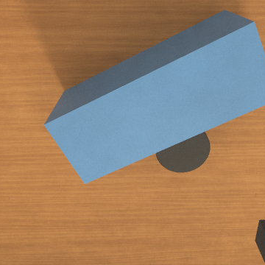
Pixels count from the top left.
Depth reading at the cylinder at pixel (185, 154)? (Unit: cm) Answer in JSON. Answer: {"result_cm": 26.6}
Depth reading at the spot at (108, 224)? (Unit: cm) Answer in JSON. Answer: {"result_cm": 33.3}
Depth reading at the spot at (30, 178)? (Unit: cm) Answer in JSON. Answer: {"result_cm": 30.9}
